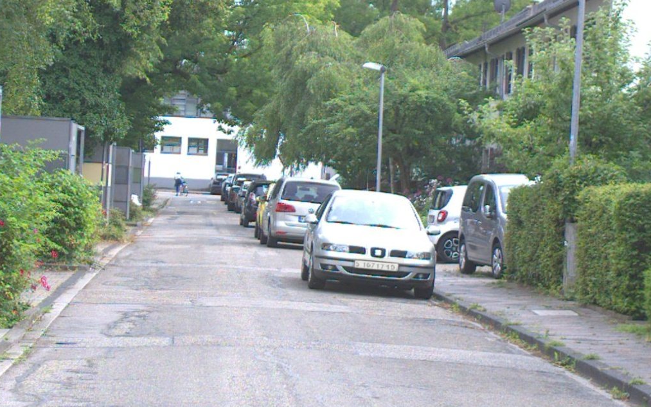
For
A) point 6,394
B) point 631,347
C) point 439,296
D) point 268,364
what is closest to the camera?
point 6,394

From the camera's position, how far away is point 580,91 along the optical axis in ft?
105

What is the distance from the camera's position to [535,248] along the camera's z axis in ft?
112

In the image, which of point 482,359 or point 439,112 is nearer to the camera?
point 482,359

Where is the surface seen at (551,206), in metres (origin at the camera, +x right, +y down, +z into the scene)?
(3.30, 0.04, 32.35)

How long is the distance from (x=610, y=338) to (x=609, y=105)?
10249 millimetres

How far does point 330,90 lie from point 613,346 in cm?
4539

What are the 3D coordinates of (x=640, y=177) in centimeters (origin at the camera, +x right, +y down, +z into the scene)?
(428, -36, 3020)

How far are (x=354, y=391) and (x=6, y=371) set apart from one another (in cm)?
271

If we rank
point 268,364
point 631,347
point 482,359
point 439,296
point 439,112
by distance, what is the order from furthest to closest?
1. point 439,112
2. point 439,296
3. point 631,347
4. point 482,359
5. point 268,364

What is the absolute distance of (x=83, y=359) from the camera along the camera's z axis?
701 inches

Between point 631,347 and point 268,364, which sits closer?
point 268,364

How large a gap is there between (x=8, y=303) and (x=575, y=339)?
5541 mm

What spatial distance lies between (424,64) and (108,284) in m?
32.8

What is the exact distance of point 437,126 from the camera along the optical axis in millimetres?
61508

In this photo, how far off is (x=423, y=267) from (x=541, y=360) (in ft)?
32.7

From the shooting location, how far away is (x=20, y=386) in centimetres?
1551

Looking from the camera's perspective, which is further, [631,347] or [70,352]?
[631,347]

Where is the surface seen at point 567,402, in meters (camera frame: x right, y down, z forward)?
(1.77, 1.45, 16.21)

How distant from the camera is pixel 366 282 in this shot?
32.0m

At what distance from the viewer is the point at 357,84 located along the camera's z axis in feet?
214

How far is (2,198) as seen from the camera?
2119cm

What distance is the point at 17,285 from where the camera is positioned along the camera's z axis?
2120cm
